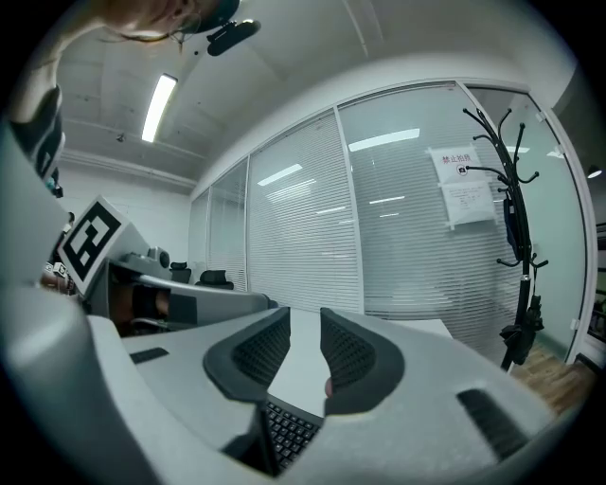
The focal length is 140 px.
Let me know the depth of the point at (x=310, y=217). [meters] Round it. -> Around 1.03 meters.
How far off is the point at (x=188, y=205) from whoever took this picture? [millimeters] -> Roughly 2780 millimeters.
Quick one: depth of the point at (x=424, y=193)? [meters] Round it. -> 0.63 meters or so.
